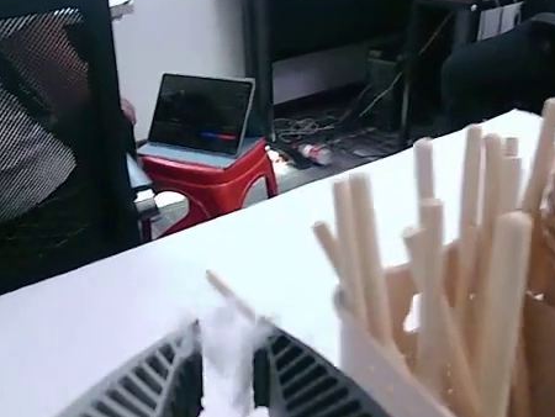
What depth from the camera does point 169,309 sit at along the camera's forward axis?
39.6 cm

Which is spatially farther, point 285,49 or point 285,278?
point 285,49

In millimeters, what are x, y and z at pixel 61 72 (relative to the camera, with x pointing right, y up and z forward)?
(-220, 139, 559)

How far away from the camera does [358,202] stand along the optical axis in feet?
0.45

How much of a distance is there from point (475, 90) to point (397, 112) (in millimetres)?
894

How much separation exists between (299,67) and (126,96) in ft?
2.85

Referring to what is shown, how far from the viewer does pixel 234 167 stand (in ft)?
4.41

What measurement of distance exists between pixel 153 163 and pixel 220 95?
0.24 meters

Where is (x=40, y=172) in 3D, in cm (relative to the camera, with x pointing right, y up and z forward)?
(-26.5, 4.1, 60.8)

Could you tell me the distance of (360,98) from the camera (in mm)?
2814

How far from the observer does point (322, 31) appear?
2.57m

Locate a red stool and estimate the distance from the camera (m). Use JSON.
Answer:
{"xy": [212, 179], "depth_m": 1.313}

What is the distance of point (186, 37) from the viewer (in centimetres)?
241.0

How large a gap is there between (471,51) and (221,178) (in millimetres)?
936

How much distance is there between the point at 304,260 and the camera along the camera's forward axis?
0.44 m

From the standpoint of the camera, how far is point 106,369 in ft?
1.14

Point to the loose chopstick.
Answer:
[232,295]

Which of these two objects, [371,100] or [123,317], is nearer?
[123,317]

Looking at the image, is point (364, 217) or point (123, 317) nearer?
point (364, 217)
